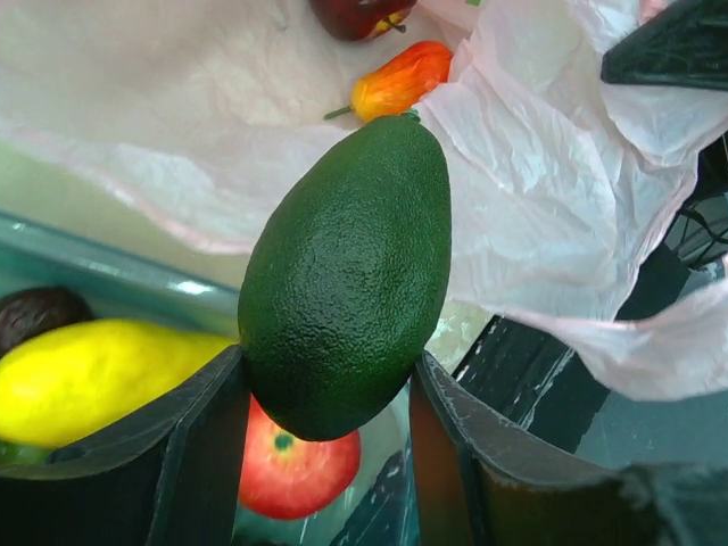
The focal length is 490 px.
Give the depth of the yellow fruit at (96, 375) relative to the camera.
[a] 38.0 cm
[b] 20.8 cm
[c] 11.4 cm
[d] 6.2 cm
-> b
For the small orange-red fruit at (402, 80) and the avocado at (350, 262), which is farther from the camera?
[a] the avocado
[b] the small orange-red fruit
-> b
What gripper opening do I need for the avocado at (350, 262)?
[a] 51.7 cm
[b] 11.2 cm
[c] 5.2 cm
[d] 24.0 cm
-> c
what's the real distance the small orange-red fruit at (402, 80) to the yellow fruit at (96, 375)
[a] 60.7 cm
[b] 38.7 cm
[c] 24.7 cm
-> c
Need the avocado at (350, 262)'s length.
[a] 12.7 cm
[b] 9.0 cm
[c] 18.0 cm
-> b
